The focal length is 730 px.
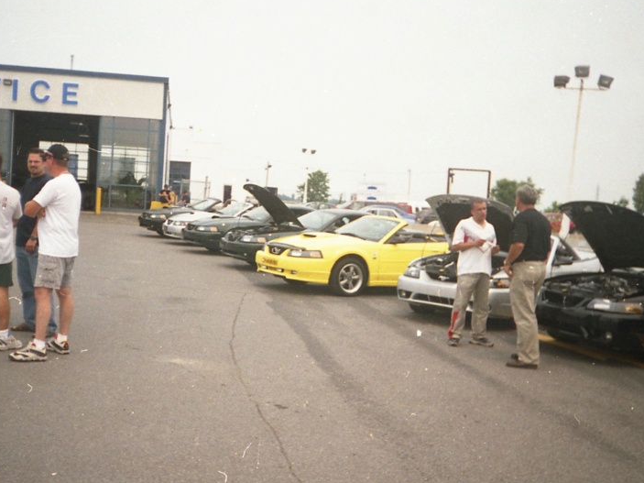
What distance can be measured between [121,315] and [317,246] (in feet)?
14.2

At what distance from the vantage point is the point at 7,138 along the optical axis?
116 ft

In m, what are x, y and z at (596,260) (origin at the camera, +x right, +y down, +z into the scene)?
(4.18, 0.29, 11.39)

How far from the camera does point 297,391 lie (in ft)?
19.8

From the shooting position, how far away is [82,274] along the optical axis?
1257 centimetres

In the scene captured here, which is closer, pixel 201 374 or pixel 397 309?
pixel 201 374

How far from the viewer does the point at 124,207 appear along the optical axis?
1472 inches

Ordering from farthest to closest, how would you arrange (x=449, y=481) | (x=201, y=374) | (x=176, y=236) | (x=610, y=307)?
(x=176, y=236) → (x=610, y=307) → (x=201, y=374) → (x=449, y=481)

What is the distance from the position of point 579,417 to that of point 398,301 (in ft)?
22.1

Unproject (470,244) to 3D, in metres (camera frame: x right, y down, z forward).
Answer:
(1.76, 0.03, 8.79)

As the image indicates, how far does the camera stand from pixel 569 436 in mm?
5346

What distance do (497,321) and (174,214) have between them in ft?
50.5

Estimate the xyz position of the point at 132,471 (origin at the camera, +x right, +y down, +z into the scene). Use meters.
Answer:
(-1.06, 1.29, 4.03)

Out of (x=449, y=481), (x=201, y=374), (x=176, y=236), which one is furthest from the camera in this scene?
(x=176, y=236)

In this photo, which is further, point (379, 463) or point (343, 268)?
point (343, 268)

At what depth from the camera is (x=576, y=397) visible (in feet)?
21.7

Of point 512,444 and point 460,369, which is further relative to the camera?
point 460,369

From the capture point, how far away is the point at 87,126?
42.0 m

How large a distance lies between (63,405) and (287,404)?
1.66 metres

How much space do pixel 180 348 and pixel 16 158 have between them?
127ft

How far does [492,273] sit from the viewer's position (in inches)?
415

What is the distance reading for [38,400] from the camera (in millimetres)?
5217

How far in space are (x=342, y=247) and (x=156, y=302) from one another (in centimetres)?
363
